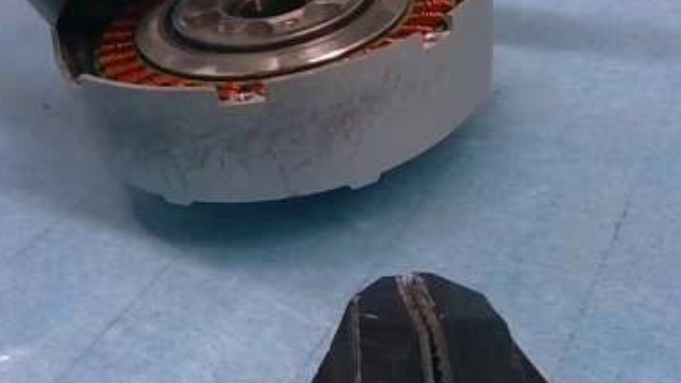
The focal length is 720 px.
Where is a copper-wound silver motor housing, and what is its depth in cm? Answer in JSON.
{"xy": [327, 127], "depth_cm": 12.7}
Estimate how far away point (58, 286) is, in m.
0.147
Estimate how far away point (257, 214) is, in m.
0.156
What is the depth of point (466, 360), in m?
0.074
